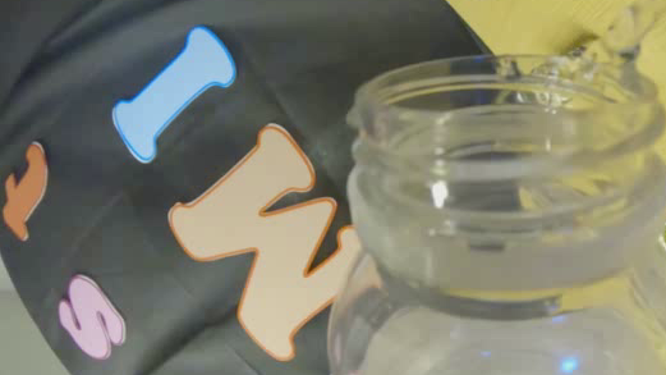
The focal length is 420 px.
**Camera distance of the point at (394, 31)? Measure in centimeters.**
Roughly 67.6cm.

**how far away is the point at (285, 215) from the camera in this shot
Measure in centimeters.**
It's roughly 71.3cm from the lens.

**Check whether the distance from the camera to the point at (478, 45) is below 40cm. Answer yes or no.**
no

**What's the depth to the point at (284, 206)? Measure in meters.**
Its depth is about 0.714m.

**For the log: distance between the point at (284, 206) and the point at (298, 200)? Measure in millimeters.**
About 28mm, straight-line.

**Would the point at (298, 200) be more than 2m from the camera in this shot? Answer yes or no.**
no

